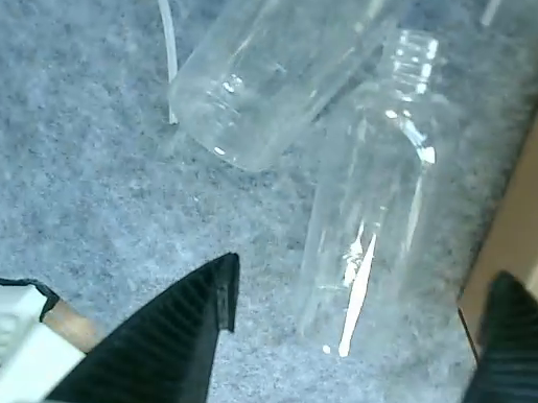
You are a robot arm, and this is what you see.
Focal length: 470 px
Along the viewing direction, how far away is the small bottle near 387,144? -> Looking through the camera, the small bottle near 387,144 is about 175 mm away.
For my lab report, what is the width of the small bottle near 387,144? -> From the image, the width of the small bottle near 387,144 is estimated at 44 mm.
